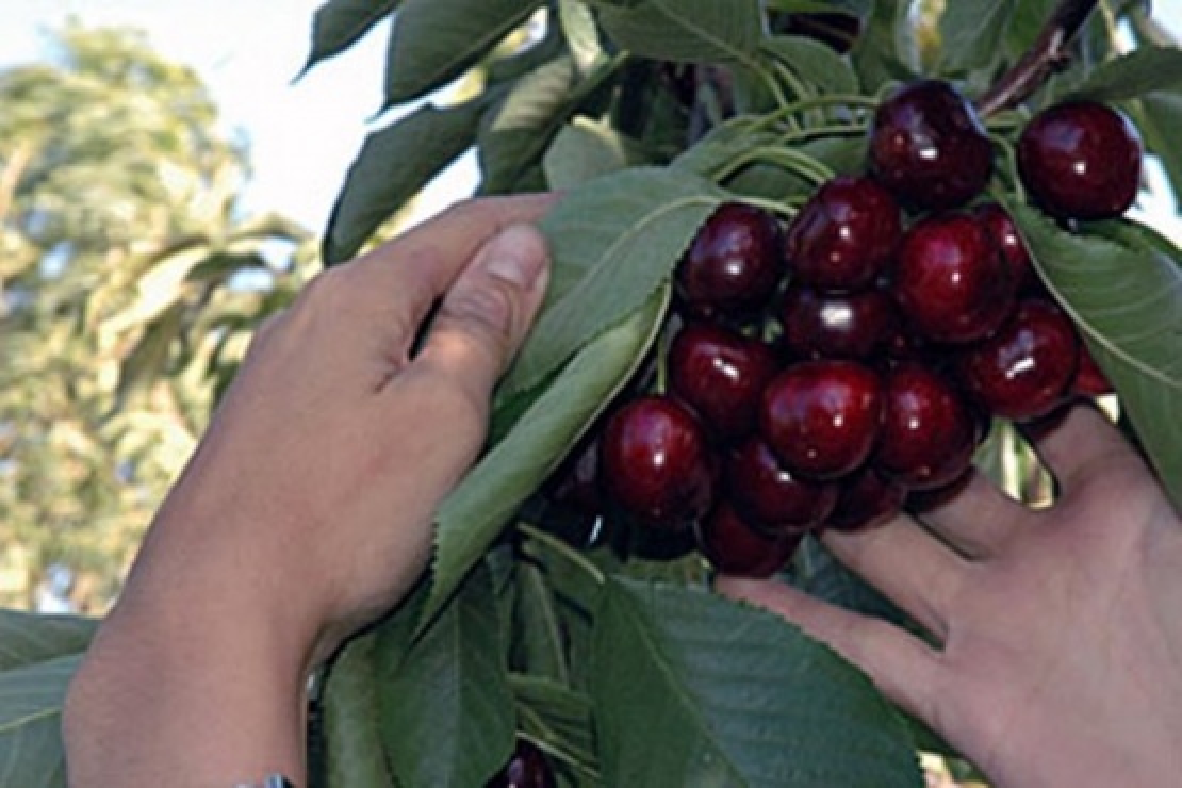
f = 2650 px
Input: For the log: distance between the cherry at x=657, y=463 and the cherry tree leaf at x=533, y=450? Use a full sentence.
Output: Going straight from the cherry at x=657, y=463 to the cherry tree leaf at x=533, y=450 covers 3.5 cm.
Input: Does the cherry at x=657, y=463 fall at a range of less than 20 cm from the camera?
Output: no
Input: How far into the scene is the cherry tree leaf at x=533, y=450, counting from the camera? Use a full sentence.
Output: The range from the camera to the cherry tree leaf at x=533, y=450 is 51.3 cm.
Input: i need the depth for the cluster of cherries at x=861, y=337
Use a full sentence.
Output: Looking through the camera, the cluster of cherries at x=861, y=337 is about 53.3 cm away.
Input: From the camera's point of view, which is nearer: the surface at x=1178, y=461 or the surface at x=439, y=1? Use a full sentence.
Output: In the depth comparison of the surface at x=1178, y=461 and the surface at x=439, y=1, the closer one is the surface at x=1178, y=461.
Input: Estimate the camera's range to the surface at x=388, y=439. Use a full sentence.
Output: Measured from the camera, the surface at x=388, y=439 is 53.2 cm away.
